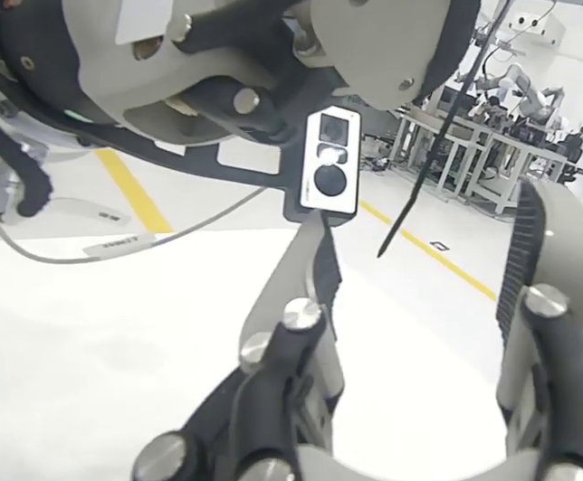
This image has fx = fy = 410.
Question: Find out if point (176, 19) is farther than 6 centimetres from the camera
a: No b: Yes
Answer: b

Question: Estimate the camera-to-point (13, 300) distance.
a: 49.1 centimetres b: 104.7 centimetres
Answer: a

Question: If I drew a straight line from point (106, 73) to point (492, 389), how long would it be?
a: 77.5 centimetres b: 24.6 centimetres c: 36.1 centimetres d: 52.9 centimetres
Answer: d

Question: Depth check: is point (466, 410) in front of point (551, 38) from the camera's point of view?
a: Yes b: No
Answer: a

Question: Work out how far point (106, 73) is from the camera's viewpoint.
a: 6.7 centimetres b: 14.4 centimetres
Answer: b

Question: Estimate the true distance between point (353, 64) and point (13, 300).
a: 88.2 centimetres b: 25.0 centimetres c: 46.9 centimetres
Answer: c

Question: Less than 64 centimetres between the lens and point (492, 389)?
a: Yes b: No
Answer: a

